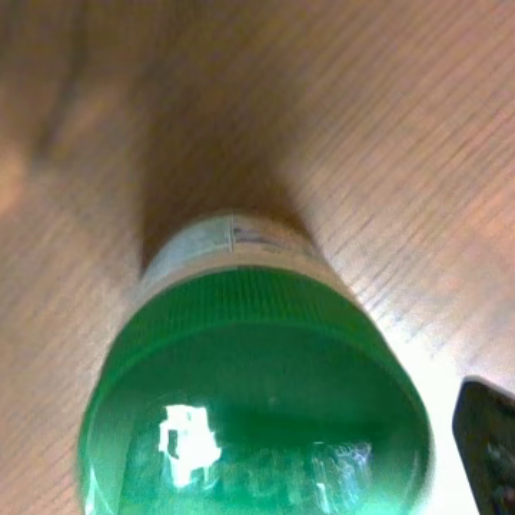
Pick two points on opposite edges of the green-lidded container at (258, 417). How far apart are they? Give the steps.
Actual size: about 5.0 cm
Edges: (105, 364), (398, 364)
Size in pixels = 398 - 105 = 293 px
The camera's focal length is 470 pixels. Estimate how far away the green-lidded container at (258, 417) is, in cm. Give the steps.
Depth = focal length * actual size / size in pixels = 470 * 5.0 / 293 = 8.0 cm
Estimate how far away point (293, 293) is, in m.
0.082
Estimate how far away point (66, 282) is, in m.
0.162
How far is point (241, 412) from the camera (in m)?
0.076
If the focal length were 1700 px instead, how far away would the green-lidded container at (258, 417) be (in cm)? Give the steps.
Depth = focal length * actual size / size in pixels = 1700 * 5.0 / 293 = 29.0 cm
